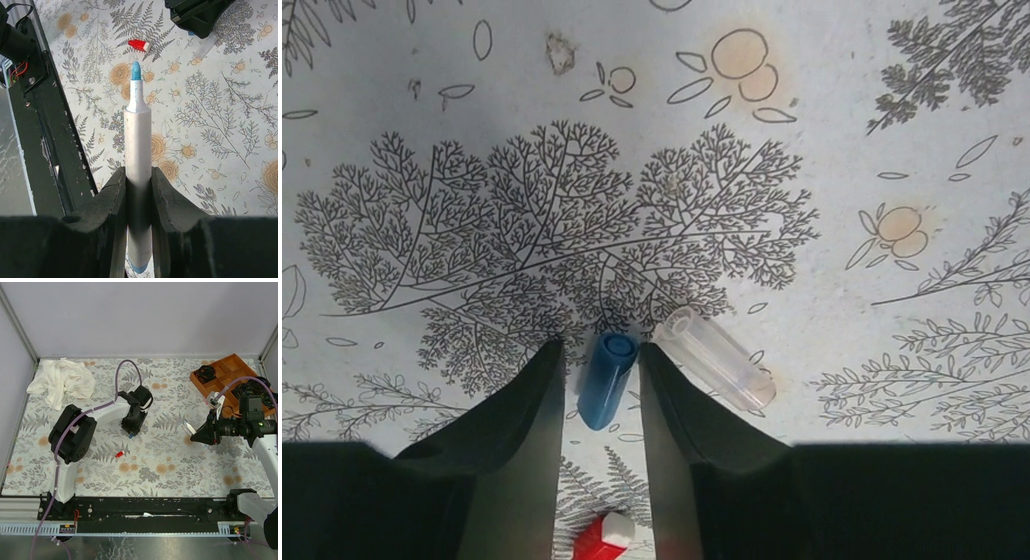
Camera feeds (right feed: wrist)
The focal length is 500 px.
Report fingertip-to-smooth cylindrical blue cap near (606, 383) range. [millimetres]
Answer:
11 millimeters
